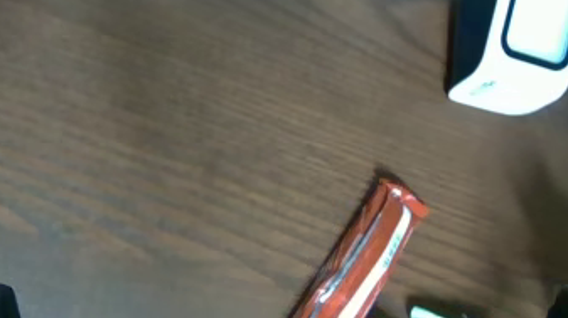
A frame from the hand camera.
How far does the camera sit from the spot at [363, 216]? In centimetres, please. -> 41.4 centimetres.
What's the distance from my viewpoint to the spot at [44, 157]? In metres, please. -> 0.355 metres.
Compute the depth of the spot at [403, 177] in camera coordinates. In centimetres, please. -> 44.6 centimetres.
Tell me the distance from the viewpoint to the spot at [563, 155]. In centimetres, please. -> 50.7 centimetres.
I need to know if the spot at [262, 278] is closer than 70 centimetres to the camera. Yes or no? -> Yes.
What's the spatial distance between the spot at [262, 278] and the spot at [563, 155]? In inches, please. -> 12.2 inches.
